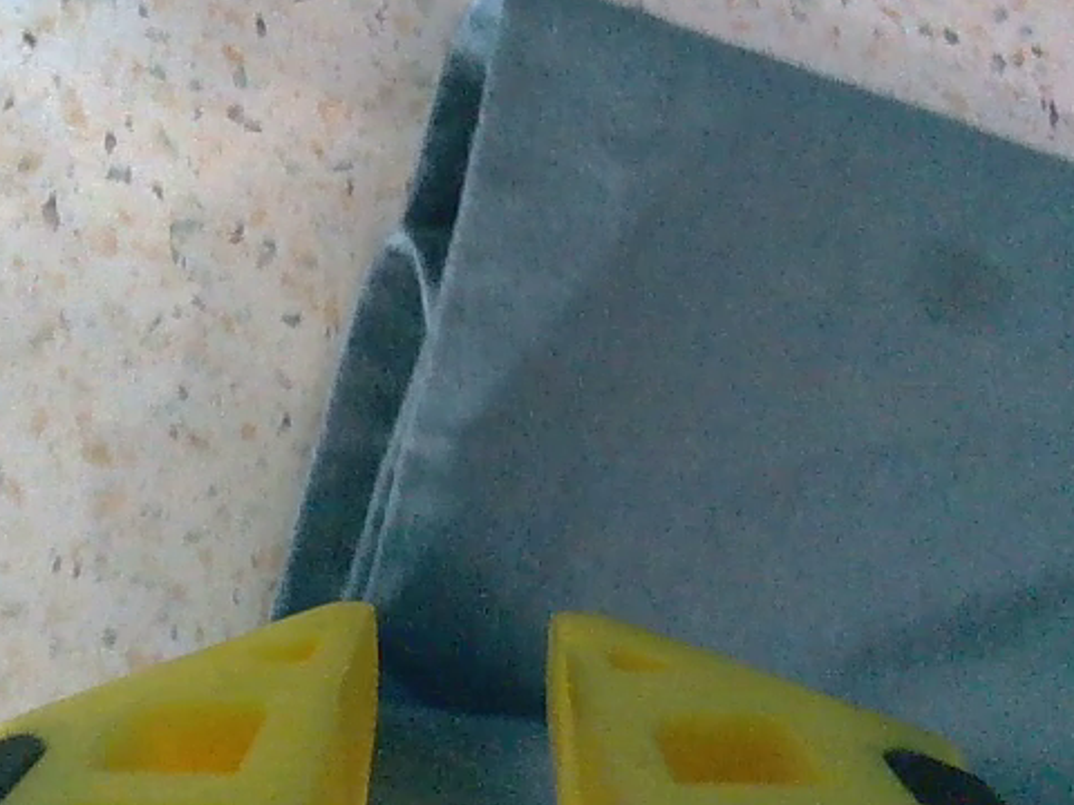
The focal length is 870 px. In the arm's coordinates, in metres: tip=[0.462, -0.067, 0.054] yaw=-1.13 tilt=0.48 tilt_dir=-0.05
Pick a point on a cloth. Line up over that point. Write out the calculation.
Cloth: pixel (746, 358)
Where the gripper would land: (412, 568)
Gap right in the image ≈ 0.051 m
Gap up in the image ≈ 0.029 m
Image right, in the arm's axes = (cos(yaw), sin(yaw)) = (cos(-1.13), sin(-1.13)) = (0.427, -0.904)
Image up, in the arm's axes = (-sin(yaw), cos(yaw)) = (0.904, 0.427)
Move = gap right × image right + gap up × image up = 0.051 × (0.427, -0.904) + 0.029 × (0.904, 0.427) = (0.048, -0.034) m
Target = tip + move = (0.462, -0.067) + (0.048, -0.034) = (0.510, -0.101) m
Length of the move = √(0.048² + (-0.034)²) = 0.059 m
Lined up before moving (within 0.02 m)? 0.059 ≥ 0.02, so no
